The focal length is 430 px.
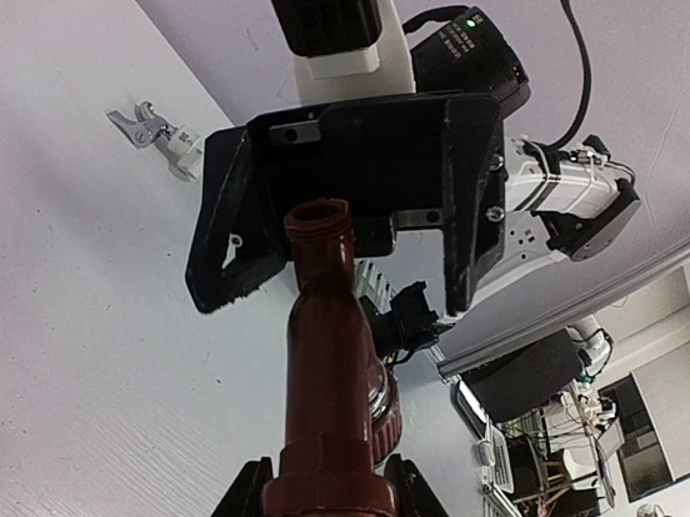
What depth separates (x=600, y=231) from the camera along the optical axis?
15.48 inches

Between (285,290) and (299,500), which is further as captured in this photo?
(285,290)

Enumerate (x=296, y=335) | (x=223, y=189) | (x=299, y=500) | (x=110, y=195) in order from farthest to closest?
(x=110, y=195)
(x=223, y=189)
(x=296, y=335)
(x=299, y=500)

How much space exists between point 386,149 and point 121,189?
1.185ft

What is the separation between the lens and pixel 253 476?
0.263 feet

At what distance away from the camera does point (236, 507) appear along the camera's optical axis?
0.07 metres

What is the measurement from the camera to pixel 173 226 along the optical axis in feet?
1.51

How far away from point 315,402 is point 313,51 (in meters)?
0.13

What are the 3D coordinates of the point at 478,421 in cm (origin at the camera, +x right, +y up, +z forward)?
(31.6, -38.3, 92.2)

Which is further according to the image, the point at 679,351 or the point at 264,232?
the point at 679,351

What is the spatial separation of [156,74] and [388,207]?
551 mm

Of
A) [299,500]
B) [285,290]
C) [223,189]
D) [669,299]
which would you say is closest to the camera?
[299,500]

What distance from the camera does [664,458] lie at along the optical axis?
3847mm

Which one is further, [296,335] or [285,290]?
[285,290]

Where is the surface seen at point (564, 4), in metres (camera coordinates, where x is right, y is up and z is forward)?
(0.345, 0.396, 0.524)

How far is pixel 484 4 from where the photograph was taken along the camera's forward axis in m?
0.55

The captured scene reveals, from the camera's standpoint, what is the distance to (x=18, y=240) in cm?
28.8

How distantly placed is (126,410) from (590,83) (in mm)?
759

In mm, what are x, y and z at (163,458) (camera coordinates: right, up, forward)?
(-154, -171, 313)

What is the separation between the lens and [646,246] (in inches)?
26.74

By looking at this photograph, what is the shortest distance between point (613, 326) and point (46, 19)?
635.6cm

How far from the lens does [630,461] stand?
4210mm

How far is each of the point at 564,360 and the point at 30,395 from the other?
5.484ft
